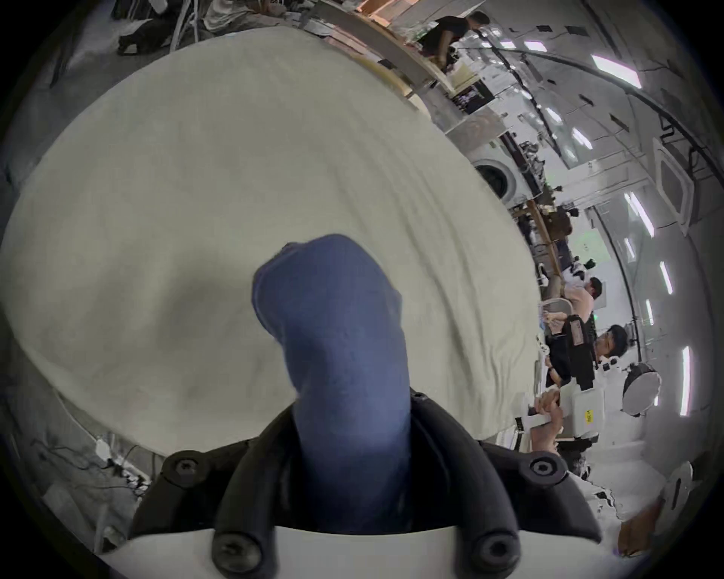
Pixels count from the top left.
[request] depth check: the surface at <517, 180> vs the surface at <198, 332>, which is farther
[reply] The surface at <517, 180>
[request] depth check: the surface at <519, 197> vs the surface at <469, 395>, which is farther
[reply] The surface at <519, 197>
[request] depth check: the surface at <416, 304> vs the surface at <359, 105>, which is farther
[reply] The surface at <359, 105>
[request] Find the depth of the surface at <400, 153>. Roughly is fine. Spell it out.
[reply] Forty-one centimetres
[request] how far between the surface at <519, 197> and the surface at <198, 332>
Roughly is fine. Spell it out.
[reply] One hundred eighty-three centimetres
